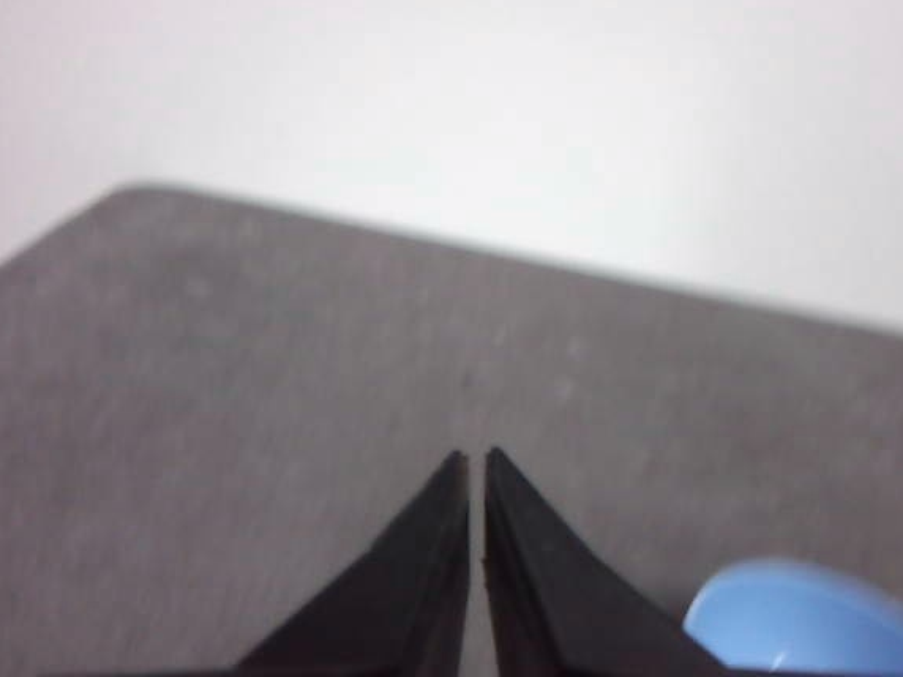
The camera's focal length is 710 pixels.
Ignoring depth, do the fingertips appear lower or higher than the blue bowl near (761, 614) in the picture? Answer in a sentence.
In the picture, the fingertips appear higher than the blue bowl near (761, 614).
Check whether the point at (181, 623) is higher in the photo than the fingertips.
No.
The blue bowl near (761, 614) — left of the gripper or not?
no
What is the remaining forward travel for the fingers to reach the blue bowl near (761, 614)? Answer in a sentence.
The blue bowl near (761, 614) lies ahead of the gripper tips, along the gripper axis, by 5.7 in.
